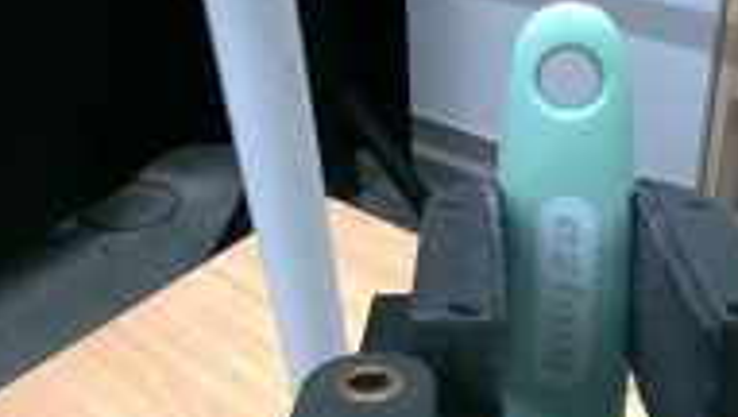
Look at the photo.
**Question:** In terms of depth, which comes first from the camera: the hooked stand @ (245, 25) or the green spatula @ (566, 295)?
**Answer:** the green spatula

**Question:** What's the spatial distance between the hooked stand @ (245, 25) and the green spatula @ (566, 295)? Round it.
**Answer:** 0.1 meters

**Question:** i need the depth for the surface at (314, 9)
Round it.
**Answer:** 1.6 meters

